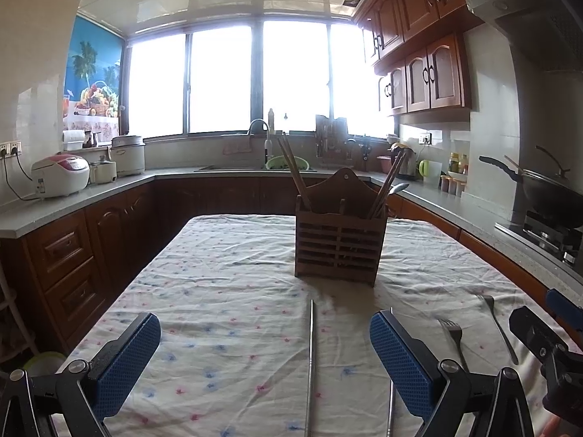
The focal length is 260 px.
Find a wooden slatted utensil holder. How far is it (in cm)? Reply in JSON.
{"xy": [338, 243], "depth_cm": 39.4}
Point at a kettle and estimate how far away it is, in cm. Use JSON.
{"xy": [409, 166], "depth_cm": 147.6}
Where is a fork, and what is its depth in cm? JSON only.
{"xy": [450, 327], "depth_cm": 26.0}
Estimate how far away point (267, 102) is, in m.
2.045
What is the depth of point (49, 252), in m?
0.708
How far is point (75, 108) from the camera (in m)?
1.365
